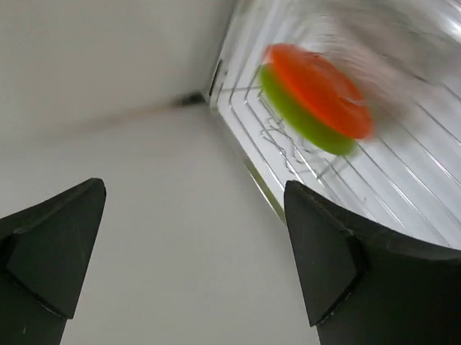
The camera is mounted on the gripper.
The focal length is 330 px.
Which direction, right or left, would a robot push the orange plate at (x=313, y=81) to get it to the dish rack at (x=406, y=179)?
right
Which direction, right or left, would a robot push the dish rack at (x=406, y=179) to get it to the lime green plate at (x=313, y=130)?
left
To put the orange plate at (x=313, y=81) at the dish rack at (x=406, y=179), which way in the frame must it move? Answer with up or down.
down
